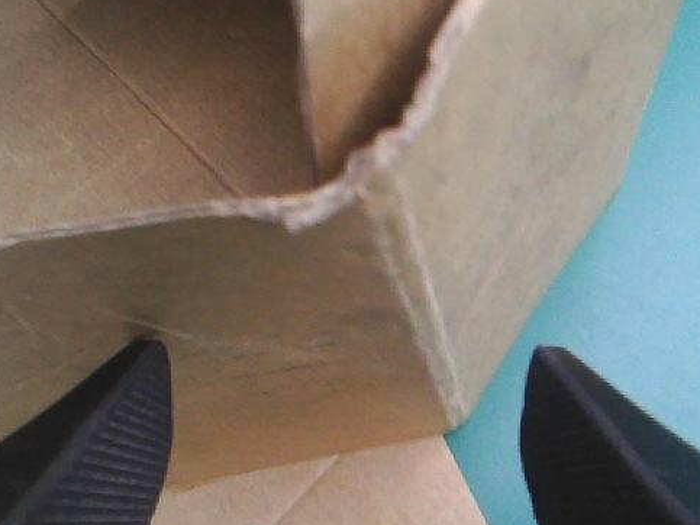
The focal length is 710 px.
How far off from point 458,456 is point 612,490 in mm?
150

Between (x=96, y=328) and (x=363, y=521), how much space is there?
0.472 feet

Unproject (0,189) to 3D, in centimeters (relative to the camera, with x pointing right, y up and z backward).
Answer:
(-14.6, 3.1, -29.8)

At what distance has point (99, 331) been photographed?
11.8 centimetres

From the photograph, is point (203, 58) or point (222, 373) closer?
point (222, 373)

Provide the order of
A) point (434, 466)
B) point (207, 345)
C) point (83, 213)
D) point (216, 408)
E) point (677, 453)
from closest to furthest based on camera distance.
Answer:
point (677, 453) → point (207, 345) → point (216, 408) → point (434, 466) → point (83, 213)

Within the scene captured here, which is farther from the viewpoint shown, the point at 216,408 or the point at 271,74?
the point at 271,74

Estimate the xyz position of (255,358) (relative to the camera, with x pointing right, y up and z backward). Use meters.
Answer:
(-0.018, -0.018, -0.136)

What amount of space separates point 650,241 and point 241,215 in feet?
0.660

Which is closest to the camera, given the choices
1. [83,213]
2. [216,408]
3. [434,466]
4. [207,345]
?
[207,345]

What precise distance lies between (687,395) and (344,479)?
11.2 centimetres

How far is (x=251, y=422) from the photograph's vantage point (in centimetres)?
17.9

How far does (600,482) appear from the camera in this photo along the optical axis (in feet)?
0.309

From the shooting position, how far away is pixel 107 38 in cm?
31.3

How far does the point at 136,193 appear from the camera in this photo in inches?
11.23

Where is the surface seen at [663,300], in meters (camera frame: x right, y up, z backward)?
(0.104, -0.012, -0.243)

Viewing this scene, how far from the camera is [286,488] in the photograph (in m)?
0.240

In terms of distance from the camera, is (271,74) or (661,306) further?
(271,74)

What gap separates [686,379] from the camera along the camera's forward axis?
235mm

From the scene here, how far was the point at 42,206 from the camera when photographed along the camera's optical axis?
11.44 inches

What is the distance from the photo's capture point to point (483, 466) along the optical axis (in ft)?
0.769

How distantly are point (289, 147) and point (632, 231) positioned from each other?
13.1cm

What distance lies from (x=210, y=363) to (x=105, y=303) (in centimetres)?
3.2
